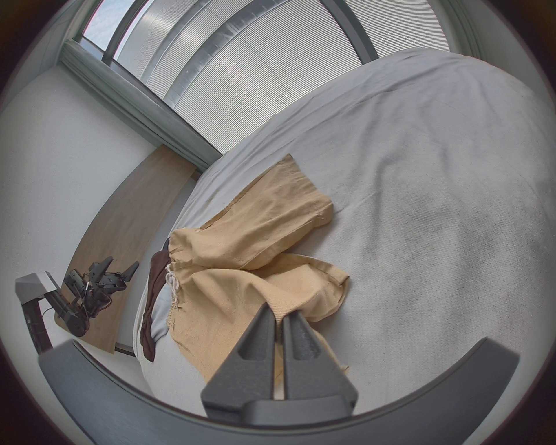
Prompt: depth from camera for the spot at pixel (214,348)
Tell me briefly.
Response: Around 17.2 cm.

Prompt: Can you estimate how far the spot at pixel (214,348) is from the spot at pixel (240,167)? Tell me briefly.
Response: ~57.0 cm

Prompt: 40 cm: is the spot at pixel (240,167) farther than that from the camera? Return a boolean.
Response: True

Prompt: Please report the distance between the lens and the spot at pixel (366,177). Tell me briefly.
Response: Somewhere near 18.1 cm.

